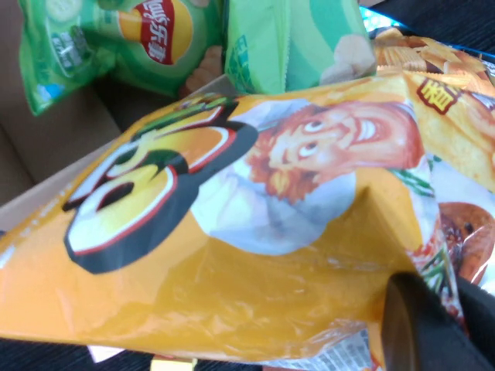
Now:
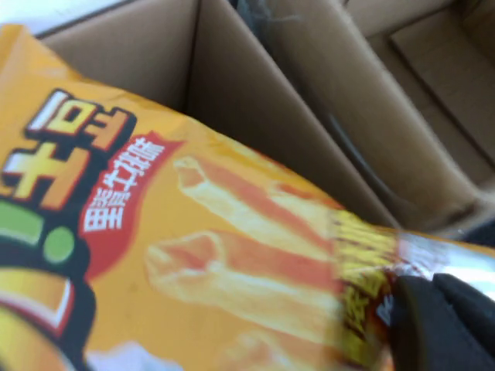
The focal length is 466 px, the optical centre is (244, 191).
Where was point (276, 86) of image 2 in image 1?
out of view
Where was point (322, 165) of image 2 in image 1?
out of view
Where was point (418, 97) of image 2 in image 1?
out of view
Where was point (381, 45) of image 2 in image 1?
out of view
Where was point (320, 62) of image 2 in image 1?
out of view
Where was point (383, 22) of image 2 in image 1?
out of view
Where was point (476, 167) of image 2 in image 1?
out of view
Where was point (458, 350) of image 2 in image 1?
on the gripper
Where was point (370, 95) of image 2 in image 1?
out of view
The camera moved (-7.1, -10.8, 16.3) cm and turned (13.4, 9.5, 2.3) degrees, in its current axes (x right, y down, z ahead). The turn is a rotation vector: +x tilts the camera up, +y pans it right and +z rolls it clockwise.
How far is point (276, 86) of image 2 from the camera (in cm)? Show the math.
Same point in image 1: out of view, so can't triangulate
Depth by eye: about 25.2 cm
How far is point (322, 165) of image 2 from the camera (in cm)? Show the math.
Same point in image 1: out of view, so can't triangulate
Depth by eye: about 25.1 cm
